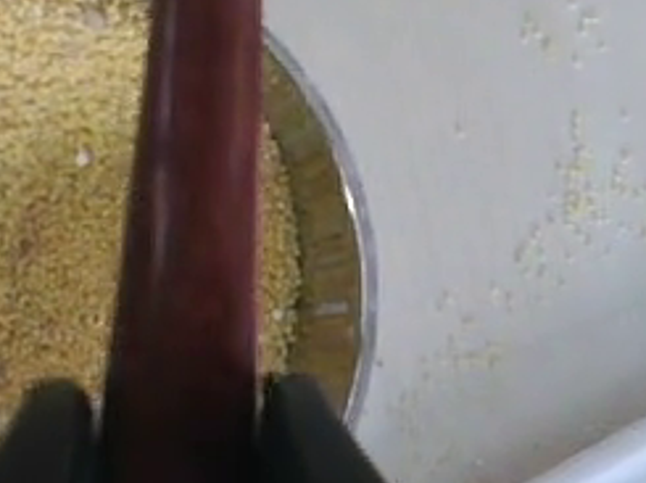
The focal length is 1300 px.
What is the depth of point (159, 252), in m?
0.107
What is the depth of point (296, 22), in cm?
27.5
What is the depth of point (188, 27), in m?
0.110
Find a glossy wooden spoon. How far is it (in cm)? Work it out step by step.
Pixel: (180, 357)
Opposite edges: (134, 155), (256, 162)
Size in pixels = √((256 − 134)² + (162 − 155)²) = 122 px
Actual size ≈ 1.0 cm
Depth = focal length × actual size ÷ size in pixels = 1300 × 1.0 ÷ 122 = 10.7 cm
